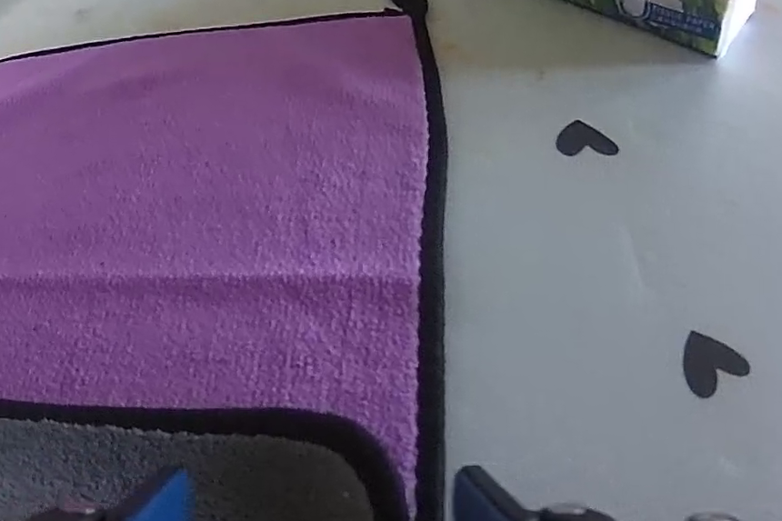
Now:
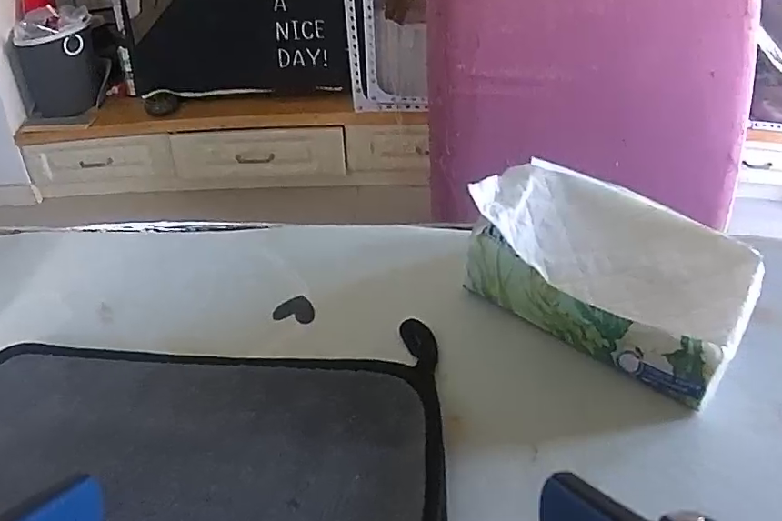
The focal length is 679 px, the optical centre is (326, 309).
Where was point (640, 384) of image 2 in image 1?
[648, 32]
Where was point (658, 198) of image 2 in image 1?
hidden
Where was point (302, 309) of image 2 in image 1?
out of view
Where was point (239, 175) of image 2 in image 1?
hidden
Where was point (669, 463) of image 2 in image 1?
[691, 94]
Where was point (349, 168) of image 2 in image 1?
hidden
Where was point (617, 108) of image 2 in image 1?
out of view
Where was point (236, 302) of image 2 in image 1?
out of view
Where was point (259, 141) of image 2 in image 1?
out of view
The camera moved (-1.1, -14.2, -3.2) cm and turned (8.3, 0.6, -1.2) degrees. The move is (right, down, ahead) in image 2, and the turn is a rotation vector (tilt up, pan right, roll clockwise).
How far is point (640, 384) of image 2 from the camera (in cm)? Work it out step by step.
Same point in image 1: (648, 32)
Lens distortion: too large to triangulate
Estimated depth ~ 37.0 cm
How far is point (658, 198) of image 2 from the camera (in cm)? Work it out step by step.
Same point in image 1: hidden, so can't triangulate
Estimated depth ~ 143.5 cm
